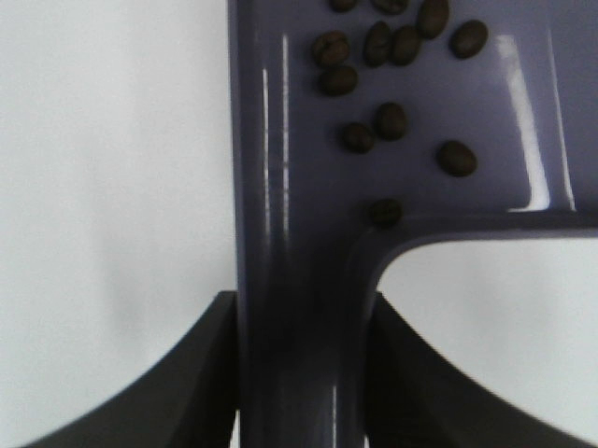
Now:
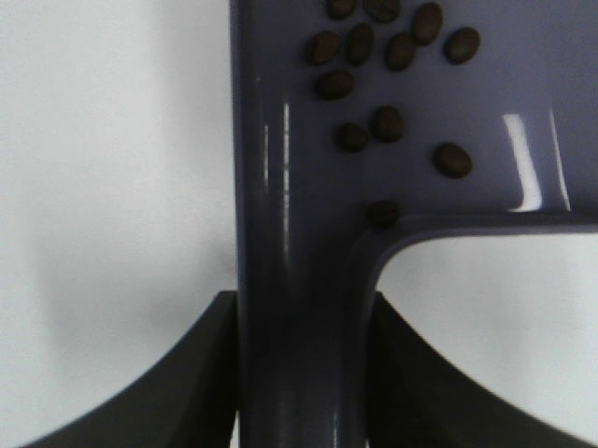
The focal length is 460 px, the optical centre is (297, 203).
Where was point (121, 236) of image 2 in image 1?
[194, 214]
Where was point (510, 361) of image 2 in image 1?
[526, 320]
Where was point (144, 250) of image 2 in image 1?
[213, 226]
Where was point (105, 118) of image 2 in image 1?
[181, 117]
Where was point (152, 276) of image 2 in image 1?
[220, 248]
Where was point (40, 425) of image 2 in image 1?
[127, 373]
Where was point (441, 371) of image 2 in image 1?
on the gripper
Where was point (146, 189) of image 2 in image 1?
[214, 175]
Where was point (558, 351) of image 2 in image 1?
[568, 312]
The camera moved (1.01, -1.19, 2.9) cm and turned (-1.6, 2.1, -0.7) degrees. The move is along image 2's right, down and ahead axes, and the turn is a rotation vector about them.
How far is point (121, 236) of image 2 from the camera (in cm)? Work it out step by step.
In image 1: (194, 214)
Lens distortion: small
With the camera's turn undone = (194, 214) rotated by (1.6, -2.1, 0.7) degrees = (176, 200)
Disparity in x = 176 - 121 = 55 px
Pixels from centre = 176 - 297 = -121 px
Depth = (focal length × move right - pixels from centre × move ahead) / disparity = (460 × 1.01 - (-121) × 2.9) / 55 = (464.6 - (-350.9)) / 55 = 815.5 / 55 = 14.8 cm
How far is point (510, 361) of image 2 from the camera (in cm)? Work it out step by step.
In image 1: (526, 320)
Lens distortion: small
With the camera's turn undone = (526, 320) rotated by (1.6, -2.1, 0.7) degrees = (503, 307)
Disparity in y = 307 - 361 = -54 px
Pixels from centre = 307 - 203 = 104 px
Depth = (focal length × move down - pixels from centre × move ahead) / disparity = (460 × (-1.19) - 104 × 2.9) / (-54) = (-547.4 - 301.6) / (-54) = -849 / (-54) = 15.7 cm
